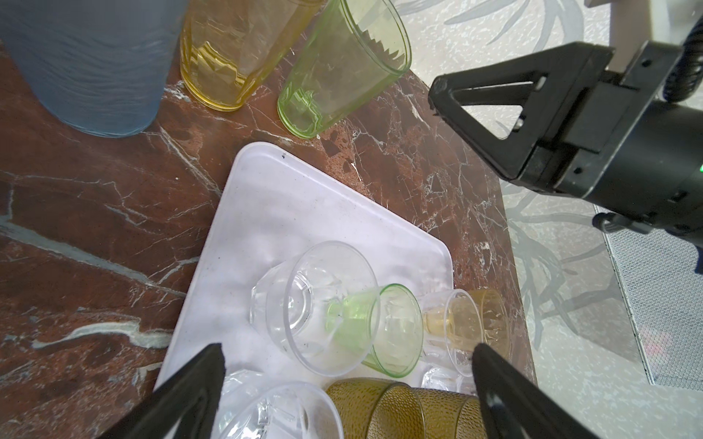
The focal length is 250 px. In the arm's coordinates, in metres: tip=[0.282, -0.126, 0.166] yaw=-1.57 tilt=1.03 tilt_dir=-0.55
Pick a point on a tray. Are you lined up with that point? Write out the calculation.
Tray: pixel (289, 212)
Going straight down, the gripper lands at: (227, 335)
Error right in the image ≈ 0.044 m
Error up in the image ≈ 0.112 m
Image right, in the arm's axes = (cos(yaw), sin(yaw)) = (cos(-1.57), sin(-1.57)) = (0.001, -1.000)
Image up, in the arm's axes = (-sin(yaw), cos(yaw)) = (1.000, 0.001)
Move = error right * image right + error up * image up = 0.044 * (0.001, -1.000) + 0.112 * (1.000, 0.001) = (0.112, -0.044) m
New position = tip + move = (0.282, -0.126) + (0.112, -0.044) = (0.394, -0.170) m
Distance to move = sqrt(0.112^2 + (-0.044)^2) = 0.120 m
Lined up (within 0.02 m)? 0.120 >= 0.02, so no
